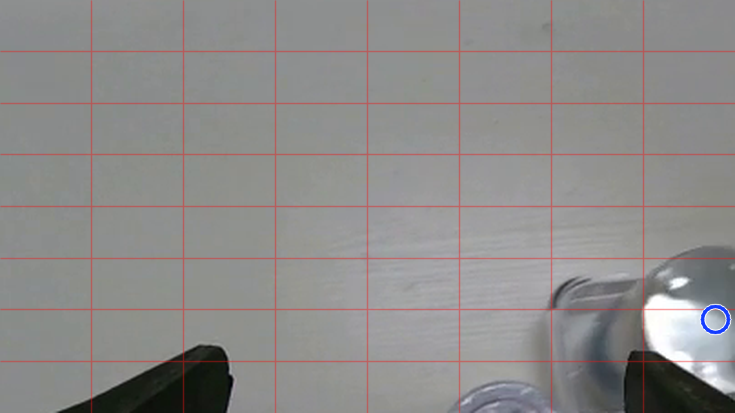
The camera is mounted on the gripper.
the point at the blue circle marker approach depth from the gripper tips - 7.6 cm
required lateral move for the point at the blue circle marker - Right
